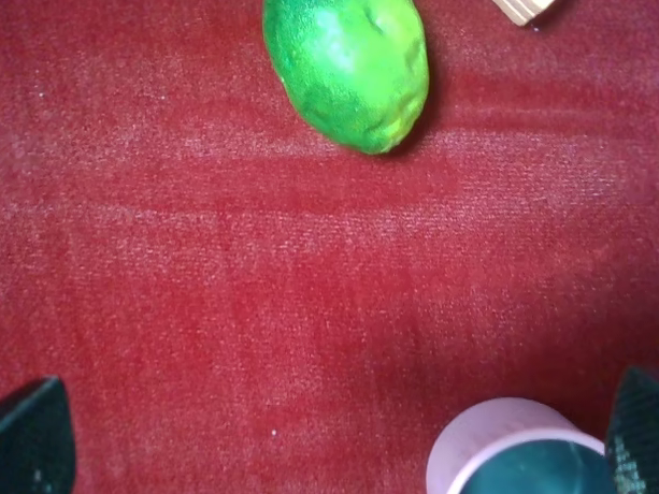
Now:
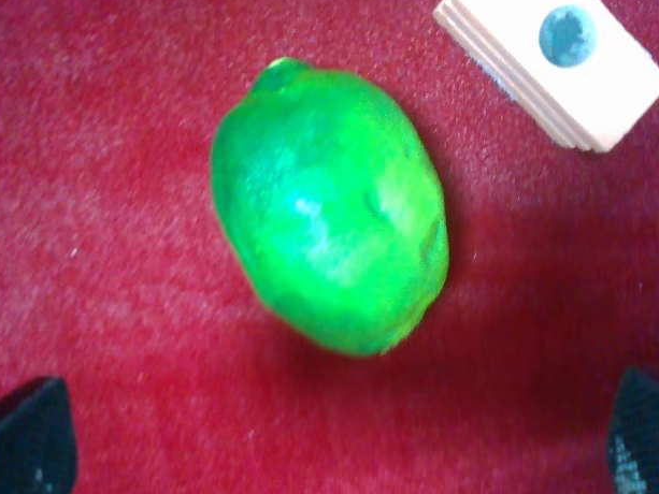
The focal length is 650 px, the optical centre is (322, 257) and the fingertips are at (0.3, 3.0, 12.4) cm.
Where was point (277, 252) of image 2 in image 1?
[307, 50]
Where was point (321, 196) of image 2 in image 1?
[336, 7]
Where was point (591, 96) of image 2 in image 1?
out of view
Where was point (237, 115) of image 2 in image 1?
out of view
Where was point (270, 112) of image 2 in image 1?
out of view
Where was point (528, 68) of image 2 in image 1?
out of view
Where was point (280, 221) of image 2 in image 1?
[309, 26]
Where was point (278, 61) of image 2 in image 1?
out of view
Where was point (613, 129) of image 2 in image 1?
out of view
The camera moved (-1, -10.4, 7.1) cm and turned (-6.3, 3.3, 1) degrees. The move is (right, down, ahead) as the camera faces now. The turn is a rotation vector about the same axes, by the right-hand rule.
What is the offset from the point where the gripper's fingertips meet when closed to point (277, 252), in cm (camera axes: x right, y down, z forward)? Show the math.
Same point in image 1: (307, 50)
Lens distortion: small
With the camera's turn undone = (307, 50) rotated by (6.3, -3.3, -1) degrees = (264, -32)
Shift in y = -32 − 252 = -284 px
Pixels from centre = -32 − 257 = -289 px
Depth = (focal length × move down − pixels from centre × move ahead) / shift = (650 × (-10.4) − (-289) × 7.1) / (-284) = (-6760 − (-2051.9)) / (-284) = -4708.1 / (-284) = 16.6 cm
Right of the camera = (x − centre x) × depth / focal length = (277 − 322) × 16.6 / 650 = -1.1 cm
Down from the camera = (y − centre y) × depth / focal length = (252 − 257) × 16.6 / 650 = -0.1 cm
Offset = (right, down, depth) − fingertips = (-1.1, -0.1, 16.6) − (0.3, 3.0, 12.4) = (-1.4, -3.1, 4.2) cm
Is that point where the fingertips would close? no
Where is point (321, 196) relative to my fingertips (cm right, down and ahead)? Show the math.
Same point in image 1: (336, 7)
Lens distortion: small
With the camera's turn undone = (336, 7) rotated by (6.3, -3.3, -1) degrees = (293, -79)
Shift in y = -79 − 196 = -275 px
Pixels from centre = -79 − 257 = -336 px
Depth = (focal length × move down − pixels from centre × move ahead) / shift = (650 × (-10.4) − (-336) × 7.1) / (-275) = (-6760 − (-2385.6)) / (-275) = -4374.4 / (-275) = 15.9 cm
Right of the camera = (x − centre x) × depth / focal length = (321 − 322) × 15.9 / 650 = 0.0 cm
Down from the camera = (y − centre y) × depth / focal length = (196 − 257) × 15.9 / 650 = -1.5 cm
Offset = (right, down, depth) − fingertips = (0.0, -1.5, 15.9) − (0.3, 3.0, 12.4) = (-0.3, -4.5, 3.5) cm
Is that point where the fingertips would close? no
